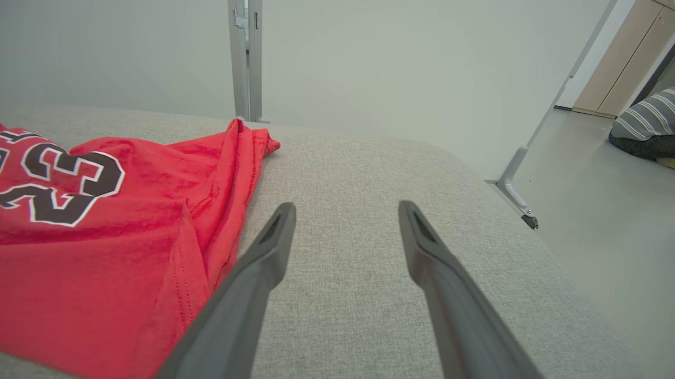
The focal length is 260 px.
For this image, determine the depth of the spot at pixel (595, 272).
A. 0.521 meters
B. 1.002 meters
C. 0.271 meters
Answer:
B.
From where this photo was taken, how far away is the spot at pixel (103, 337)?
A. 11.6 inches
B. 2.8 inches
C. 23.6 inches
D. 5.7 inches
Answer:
D.
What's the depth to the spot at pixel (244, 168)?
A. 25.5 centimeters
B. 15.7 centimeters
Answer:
A.
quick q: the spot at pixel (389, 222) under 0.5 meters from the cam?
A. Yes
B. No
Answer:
A.
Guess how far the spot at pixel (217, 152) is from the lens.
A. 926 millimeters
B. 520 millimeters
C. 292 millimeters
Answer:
C.
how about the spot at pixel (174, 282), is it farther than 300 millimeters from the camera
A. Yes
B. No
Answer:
B.
